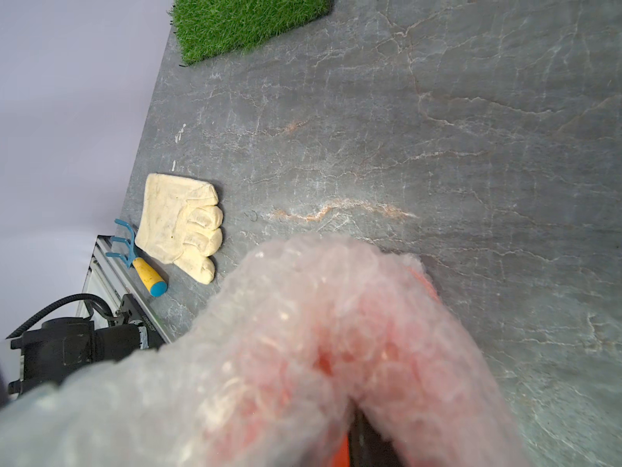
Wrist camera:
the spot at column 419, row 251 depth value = 22 centimeters
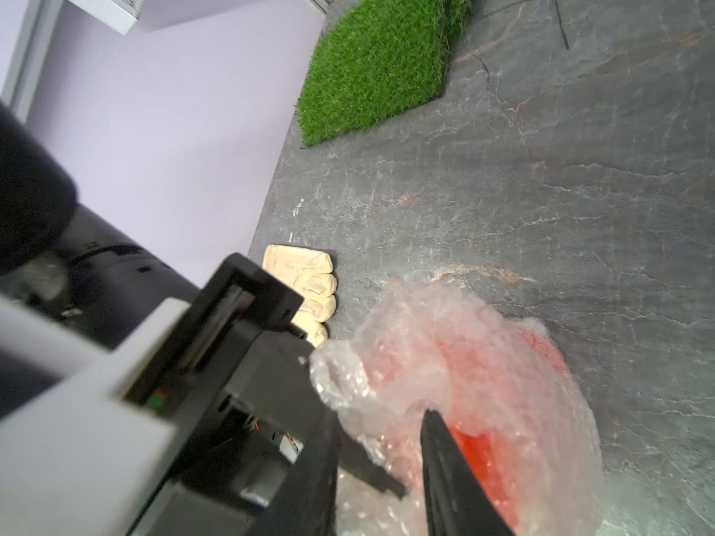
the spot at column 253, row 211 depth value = 72 centimeters
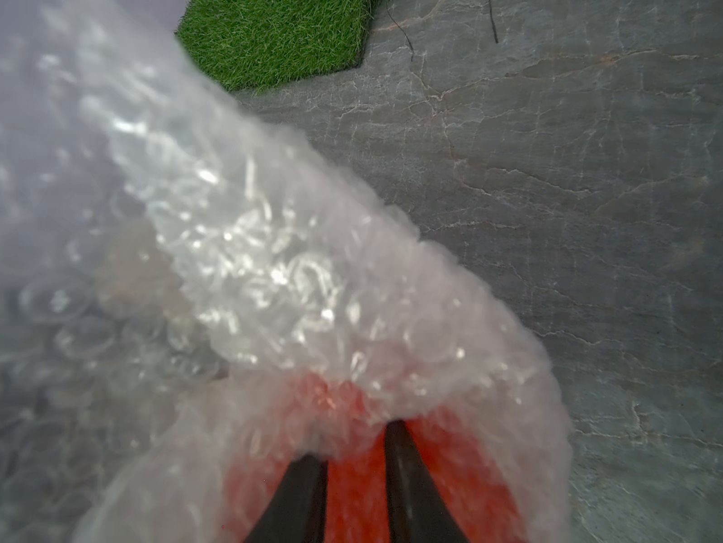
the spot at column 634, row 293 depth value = 20 centimeters
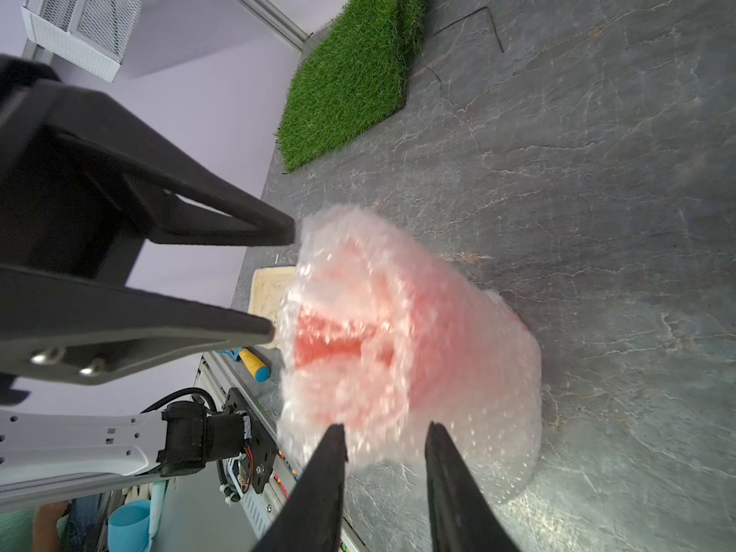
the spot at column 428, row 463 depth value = 9 centimeters
